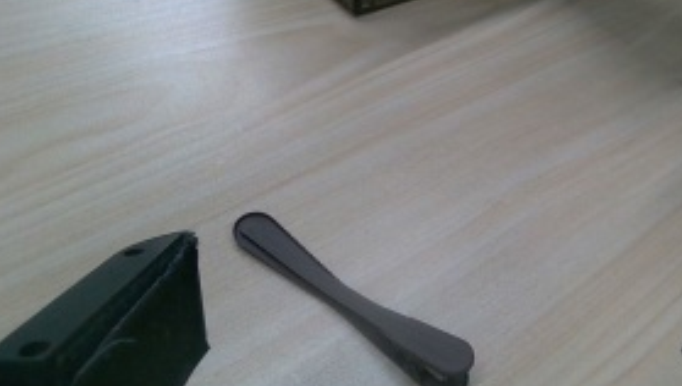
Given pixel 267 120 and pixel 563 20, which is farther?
pixel 563 20

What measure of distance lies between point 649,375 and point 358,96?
0.138 metres

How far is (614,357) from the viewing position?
14.7 centimetres

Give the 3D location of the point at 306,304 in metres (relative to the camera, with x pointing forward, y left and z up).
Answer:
(0.152, 0.009, -0.032)

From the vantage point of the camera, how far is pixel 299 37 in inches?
8.88

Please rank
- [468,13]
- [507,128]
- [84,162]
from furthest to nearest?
[468,13], [507,128], [84,162]

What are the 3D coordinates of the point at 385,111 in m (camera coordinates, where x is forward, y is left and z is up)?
(0.203, -0.017, 0.031)

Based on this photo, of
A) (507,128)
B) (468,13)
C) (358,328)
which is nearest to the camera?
(358,328)

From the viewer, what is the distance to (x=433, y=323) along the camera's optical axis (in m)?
0.151

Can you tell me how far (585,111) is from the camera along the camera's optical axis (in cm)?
21.5

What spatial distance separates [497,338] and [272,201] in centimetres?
8.1

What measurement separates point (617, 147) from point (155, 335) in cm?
19.0

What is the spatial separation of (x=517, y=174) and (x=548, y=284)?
1.79 inches

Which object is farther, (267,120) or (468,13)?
(468,13)

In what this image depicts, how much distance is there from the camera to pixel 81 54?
0.207 meters

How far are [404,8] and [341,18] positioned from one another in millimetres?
32

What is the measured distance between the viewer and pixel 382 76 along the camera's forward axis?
215mm

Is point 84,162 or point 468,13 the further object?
point 468,13

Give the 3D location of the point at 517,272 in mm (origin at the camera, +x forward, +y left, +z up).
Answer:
(163, -56, -25)

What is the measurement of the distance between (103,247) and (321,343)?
0.069m

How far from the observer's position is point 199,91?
20.1 cm

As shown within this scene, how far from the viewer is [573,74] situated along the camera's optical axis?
0.229 metres

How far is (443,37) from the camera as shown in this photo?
0.772ft
